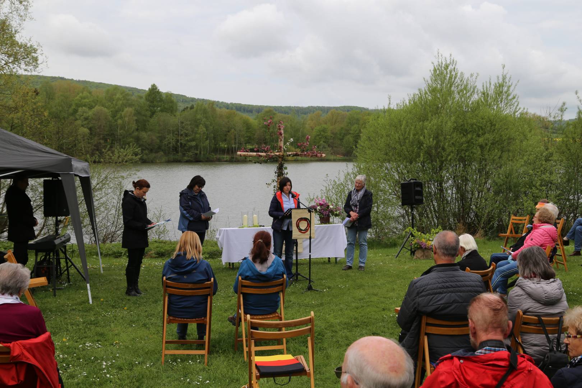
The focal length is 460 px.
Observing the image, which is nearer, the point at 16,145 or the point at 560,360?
the point at 560,360

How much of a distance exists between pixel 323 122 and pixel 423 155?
42.4m

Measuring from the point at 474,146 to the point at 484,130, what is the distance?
588 mm

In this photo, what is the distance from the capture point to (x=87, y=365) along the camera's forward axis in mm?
4422

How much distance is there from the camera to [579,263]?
938 cm

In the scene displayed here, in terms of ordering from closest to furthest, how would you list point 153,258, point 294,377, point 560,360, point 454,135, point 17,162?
point 560,360
point 294,377
point 17,162
point 153,258
point 454,135

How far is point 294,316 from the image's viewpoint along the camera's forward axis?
606 centimetres

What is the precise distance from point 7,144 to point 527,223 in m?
10.6

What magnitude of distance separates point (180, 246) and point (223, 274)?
397 centimetres

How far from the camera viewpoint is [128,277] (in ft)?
22.9

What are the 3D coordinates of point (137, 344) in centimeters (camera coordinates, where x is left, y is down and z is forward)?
(170, 166, 504)

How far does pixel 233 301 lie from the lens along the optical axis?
264 inches

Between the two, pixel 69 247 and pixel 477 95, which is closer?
pixel 69 247

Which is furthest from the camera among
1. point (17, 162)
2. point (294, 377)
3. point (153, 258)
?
point (153, 258)

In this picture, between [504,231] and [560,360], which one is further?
[504,231]

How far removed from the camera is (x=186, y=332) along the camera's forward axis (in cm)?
525

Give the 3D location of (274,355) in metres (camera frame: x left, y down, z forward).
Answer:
(0.13, 1.31, 3.70)

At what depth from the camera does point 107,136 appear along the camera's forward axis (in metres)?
38.3

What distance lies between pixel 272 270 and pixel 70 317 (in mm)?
3023

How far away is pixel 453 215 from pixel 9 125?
1466cm

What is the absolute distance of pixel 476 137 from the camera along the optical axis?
14.7 m

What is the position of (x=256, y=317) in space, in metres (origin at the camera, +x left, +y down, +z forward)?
(0.36, 1.30, 4.79)

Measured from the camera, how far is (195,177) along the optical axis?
780 cm
